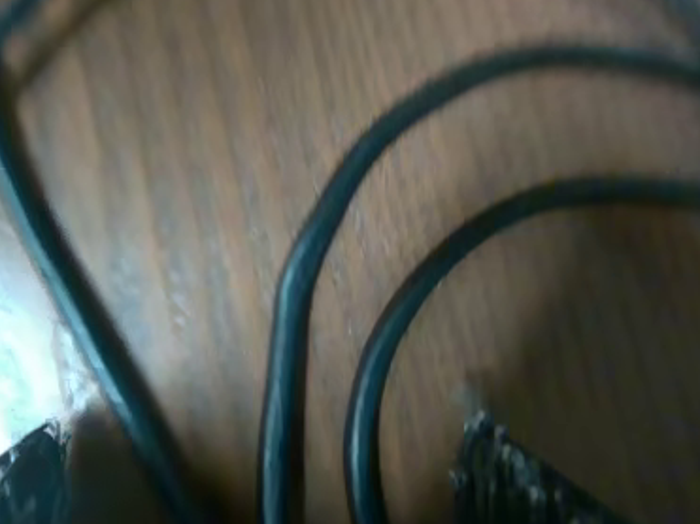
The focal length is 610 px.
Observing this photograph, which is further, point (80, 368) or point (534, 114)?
point (534, 114)

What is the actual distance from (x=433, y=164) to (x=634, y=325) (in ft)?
0.152

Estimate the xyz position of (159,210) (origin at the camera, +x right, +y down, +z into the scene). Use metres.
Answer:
(-0.033, -0.009, 0.102)

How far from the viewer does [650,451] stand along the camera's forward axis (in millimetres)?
118

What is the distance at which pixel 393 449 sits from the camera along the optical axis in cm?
10.8

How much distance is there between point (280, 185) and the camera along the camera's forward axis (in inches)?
4.21

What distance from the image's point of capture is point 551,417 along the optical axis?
11.4 centimetres

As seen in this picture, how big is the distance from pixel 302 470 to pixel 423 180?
2.16 inches

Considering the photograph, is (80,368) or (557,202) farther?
(557,202)

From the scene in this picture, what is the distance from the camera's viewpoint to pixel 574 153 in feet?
0.390

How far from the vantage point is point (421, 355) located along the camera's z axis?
11.0cm

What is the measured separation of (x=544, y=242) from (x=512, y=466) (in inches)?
1.84

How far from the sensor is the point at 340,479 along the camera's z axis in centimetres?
10.6

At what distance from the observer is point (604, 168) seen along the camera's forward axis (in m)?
0.120

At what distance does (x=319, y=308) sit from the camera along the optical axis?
107 millimetres

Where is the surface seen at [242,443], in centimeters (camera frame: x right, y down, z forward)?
(-1.8, 3.1, 10.2)

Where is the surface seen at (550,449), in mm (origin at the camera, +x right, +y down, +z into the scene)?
(34, 33, 114)

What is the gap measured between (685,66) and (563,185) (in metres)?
0.033

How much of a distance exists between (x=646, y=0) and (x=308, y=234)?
7.8 centimetres

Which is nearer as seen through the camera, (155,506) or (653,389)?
(155,506)

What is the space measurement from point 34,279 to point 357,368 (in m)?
0.057
